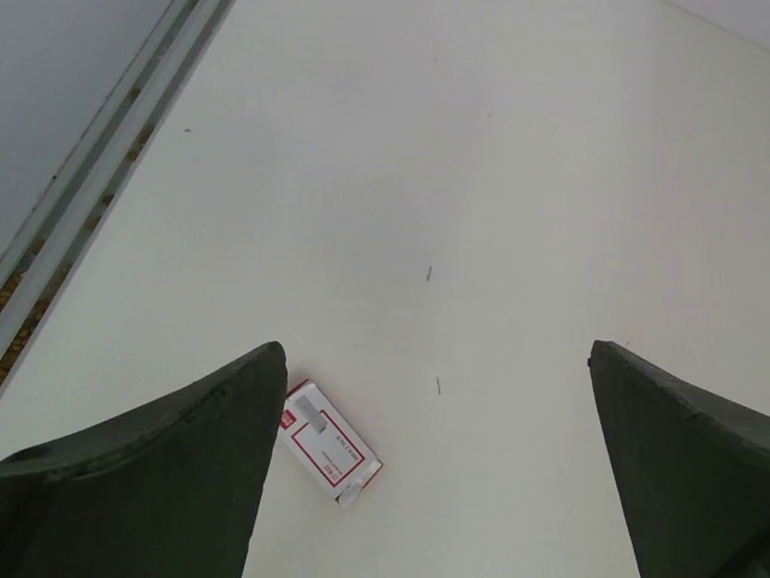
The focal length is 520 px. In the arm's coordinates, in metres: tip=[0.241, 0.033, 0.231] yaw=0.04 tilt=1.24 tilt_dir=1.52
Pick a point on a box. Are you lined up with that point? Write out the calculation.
Box: at (330, 448)
Going straight down, the gripper lands at: (361, 427)
Error right in the image ≈ -0.020 m
Error up in the image ≈ -0.014 m
Image right, in the arm's axes = (cos(yaw), sin(yaw)) = (cos(0.04), sin(0.04)) = (0.999, 0.040)
Image up, in the arm's axes = (-sin(yaw), cos(yaw)) = (-0.040, 0.999)
Move = error right × image right + error up × image up = -0.020 × (0.999, 0.040) + (-0.014) × (-0.040, 0.999) = (-0.019, -0.015) m
New position = tip + move = (0.241, 0.033) + (-0.019, -0.015) = (0.222, 0.018) m
Length of the move = √((-0.019)² + (-0.015)²) = 0.024 m
Lined up (within 0.02 m)? 0.024 ≥ 0.02, so no
